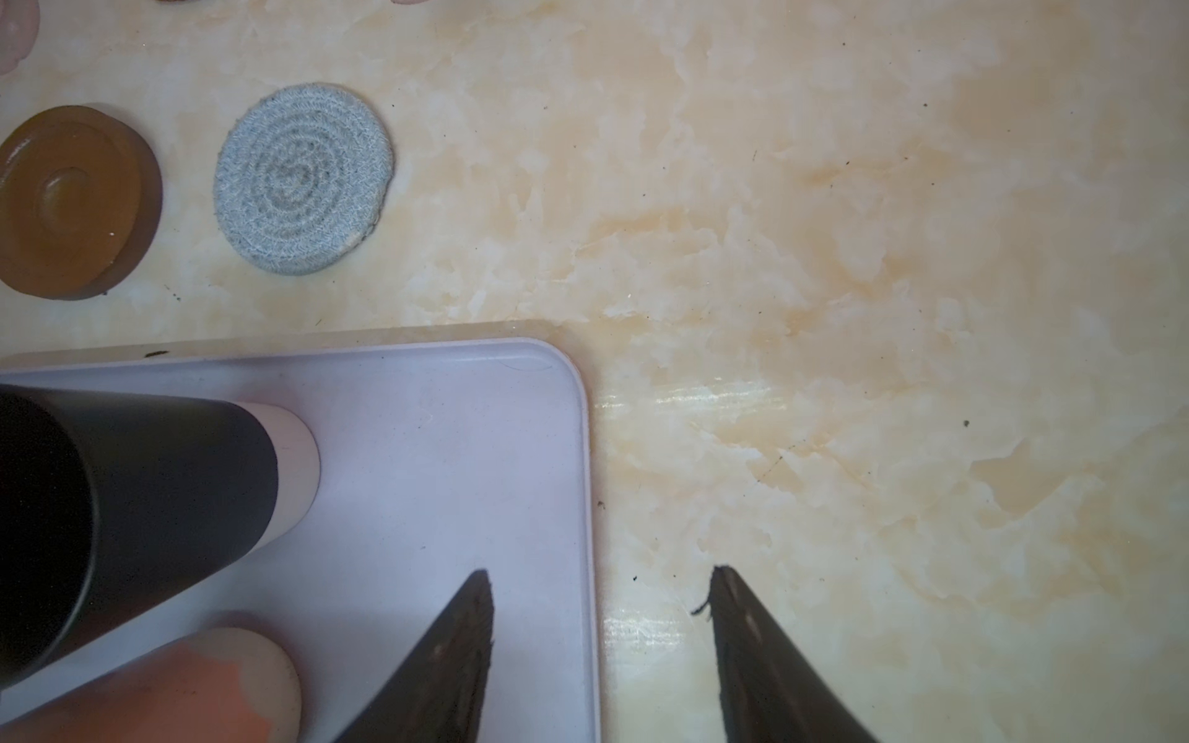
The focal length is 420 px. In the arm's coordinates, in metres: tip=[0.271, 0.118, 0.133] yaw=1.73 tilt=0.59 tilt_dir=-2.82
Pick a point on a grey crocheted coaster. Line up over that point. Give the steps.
Grey crocheted coaster: at (303, 174)
Going straight down, the gripper lands at: (621, 487)
Gap right in the image ≈ -0.180 m
Gap up in the image ≈ 0.164 m
Image right, in the arm's axes = (cos(yaw), sin(yaw)) = (cos(1.73), sin(1.73)) = (-0.159, 0.987)
Image up, in the arm's axes = (-sin(yaw), cos(yaw)) = (-0.987, -0.159)
Move = gap right × image right + gap up × image up = -0.180 × (-0.159, 0.987) + 0.164 × (-0.987, -0.159) = (-0.133, -0.204) m
New position = tip + move = (0.271, 0.118) + (-0.133, -0.204) = (0.138, -0.086) m
Length of the move = √((-0.133)² + (-0.204)²) = 0.244 m
Already lined up (within 0.02 m)? 0.244 ≥ 0.02, so no
